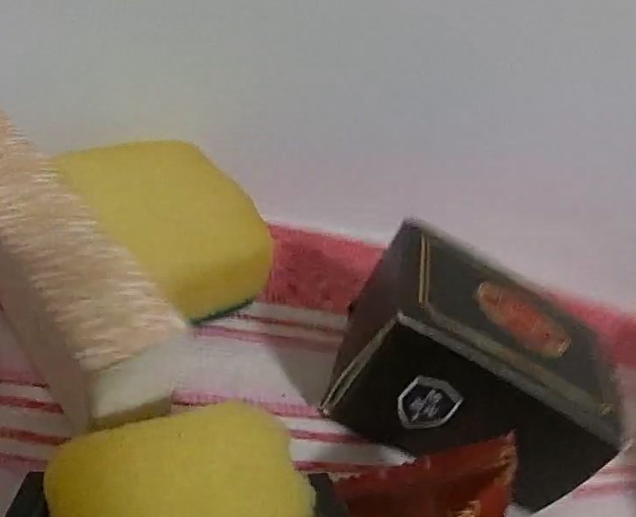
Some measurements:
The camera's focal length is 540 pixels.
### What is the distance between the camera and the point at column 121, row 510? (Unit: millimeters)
Somewhere near 78 mm.

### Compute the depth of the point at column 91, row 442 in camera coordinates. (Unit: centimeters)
Close to 8.6 cm.

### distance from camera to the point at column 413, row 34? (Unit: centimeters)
18.3 cm or so.

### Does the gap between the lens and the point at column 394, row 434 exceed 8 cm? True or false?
true

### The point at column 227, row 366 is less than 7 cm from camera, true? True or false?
false

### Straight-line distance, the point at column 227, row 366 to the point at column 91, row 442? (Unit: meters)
Roughly 0.068 m.

